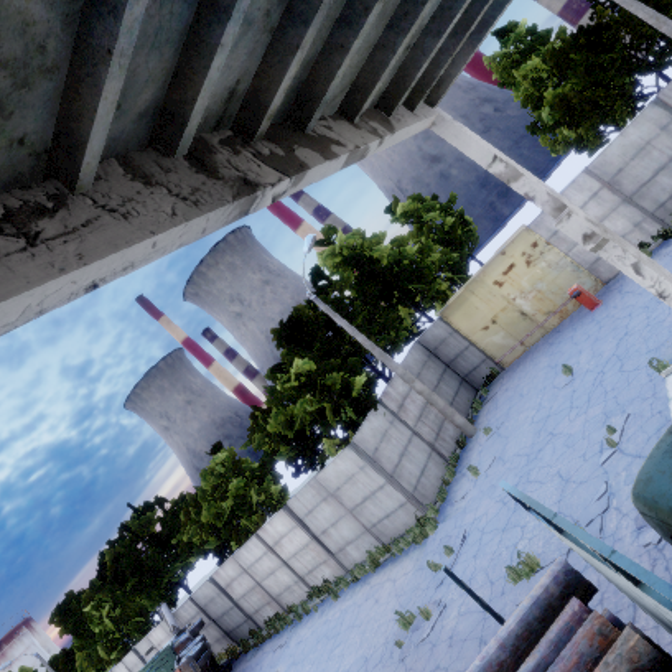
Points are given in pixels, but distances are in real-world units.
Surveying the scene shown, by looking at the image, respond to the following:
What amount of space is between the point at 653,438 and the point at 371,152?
9558 millimetres

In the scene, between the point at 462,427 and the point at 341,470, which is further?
the point at 462,427

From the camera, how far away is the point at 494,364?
26.2 meters

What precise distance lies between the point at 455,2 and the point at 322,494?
19235mm

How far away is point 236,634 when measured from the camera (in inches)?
1181

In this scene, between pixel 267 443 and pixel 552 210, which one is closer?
pixel 552 210

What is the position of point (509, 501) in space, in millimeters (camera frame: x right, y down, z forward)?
(4680, 4473, 16143)

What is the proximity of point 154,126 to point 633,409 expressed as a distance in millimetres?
13752

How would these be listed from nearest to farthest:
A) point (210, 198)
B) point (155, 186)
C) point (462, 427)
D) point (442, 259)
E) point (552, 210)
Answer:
point (155, 186) → point (210, 198) → point (552, 210) → point (462, 427) → point (442, 259)

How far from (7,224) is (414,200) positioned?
39.3 meters

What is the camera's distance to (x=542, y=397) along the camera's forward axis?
1965 centimetres

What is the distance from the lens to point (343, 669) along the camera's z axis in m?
17.3

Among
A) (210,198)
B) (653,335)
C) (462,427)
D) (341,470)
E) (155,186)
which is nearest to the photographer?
(155,186)

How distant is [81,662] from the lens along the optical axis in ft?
154

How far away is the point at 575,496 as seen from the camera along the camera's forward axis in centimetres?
1357

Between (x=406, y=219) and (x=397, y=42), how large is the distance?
35.8 metres

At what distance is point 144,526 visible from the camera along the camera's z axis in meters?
37.8

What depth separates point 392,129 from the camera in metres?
7.47

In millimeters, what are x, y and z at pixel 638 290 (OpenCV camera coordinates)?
(10050, -1711, 19422)

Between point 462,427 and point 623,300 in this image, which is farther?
point 462,427

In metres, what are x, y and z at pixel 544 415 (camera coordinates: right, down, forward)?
(6.50, 2.40, 18.42)

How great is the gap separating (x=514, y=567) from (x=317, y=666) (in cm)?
981

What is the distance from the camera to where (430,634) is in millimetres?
14510
